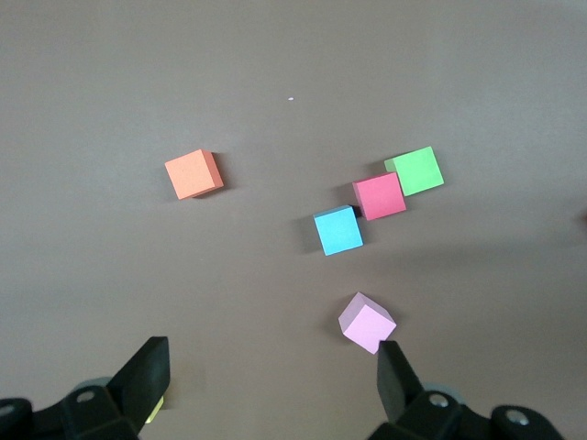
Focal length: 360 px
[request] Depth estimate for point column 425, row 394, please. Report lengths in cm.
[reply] 10.9
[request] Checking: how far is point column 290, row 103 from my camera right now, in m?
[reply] 0.575
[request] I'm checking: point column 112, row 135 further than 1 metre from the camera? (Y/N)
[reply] N
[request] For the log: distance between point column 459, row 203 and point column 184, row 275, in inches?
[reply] 18.9
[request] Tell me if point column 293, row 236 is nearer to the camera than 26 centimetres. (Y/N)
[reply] N
